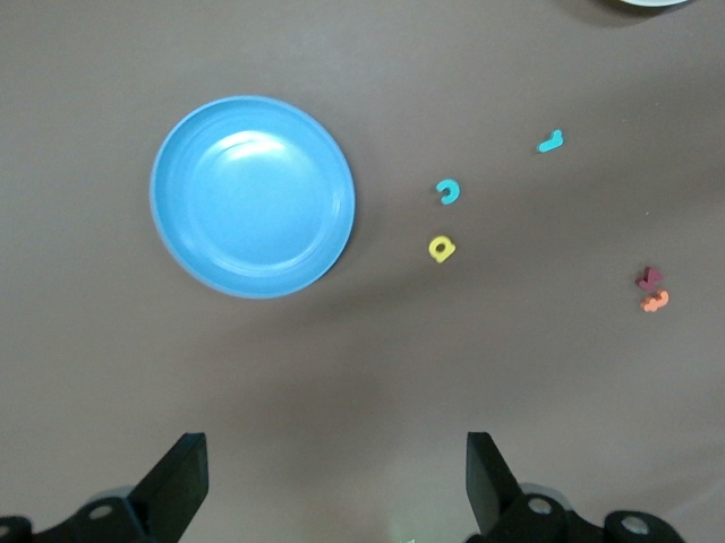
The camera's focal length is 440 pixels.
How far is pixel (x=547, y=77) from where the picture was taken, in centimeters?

~43.6cm.

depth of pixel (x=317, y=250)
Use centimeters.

~46.4cm.

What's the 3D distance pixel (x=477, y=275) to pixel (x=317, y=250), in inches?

~7.1in.

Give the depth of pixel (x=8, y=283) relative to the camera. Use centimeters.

~46.3cm.

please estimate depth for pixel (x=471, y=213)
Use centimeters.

~47.2cm.

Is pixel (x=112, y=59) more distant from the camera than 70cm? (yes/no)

No.

